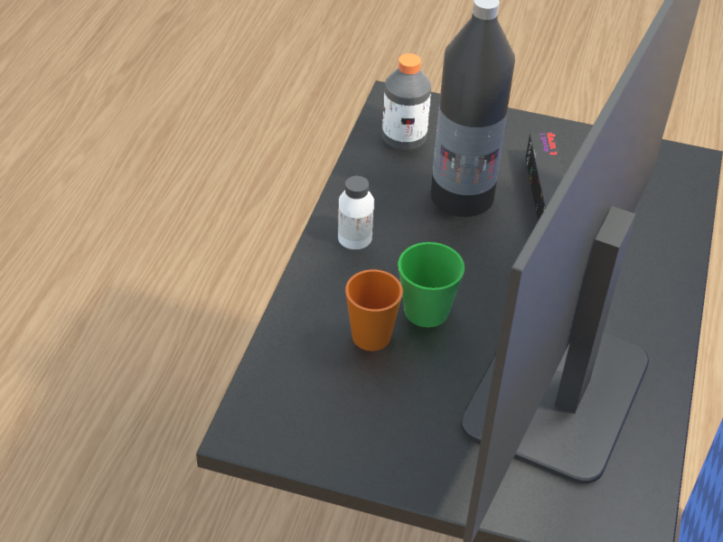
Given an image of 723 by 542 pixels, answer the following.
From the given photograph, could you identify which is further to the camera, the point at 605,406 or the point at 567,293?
the point at 605,406

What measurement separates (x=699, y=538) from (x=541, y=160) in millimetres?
836

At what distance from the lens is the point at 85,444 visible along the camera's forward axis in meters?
2.412

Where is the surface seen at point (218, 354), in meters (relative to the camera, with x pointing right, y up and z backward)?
(-0.318, -0.185, -2.591)

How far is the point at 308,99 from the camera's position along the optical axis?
323.6cm

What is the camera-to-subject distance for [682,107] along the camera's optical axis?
326.6 centimetres

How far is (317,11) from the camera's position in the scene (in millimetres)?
3538

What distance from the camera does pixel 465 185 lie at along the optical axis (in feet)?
5.057

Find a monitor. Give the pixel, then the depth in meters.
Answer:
[577, 291], 1.188 meters

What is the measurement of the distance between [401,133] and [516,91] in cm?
170.8

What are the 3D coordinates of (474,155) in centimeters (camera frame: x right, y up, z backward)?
(14.6, 14.8, -150.4)

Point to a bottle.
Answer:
(472, 114)

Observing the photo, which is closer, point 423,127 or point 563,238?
point 563,238

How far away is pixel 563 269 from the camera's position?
1033 millimetres

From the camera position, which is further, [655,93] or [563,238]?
[655,93]

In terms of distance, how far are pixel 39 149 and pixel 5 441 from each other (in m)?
0.934

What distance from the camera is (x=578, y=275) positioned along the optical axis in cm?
115.1

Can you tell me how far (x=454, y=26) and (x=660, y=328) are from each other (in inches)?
86.84

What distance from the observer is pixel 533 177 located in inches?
63.37
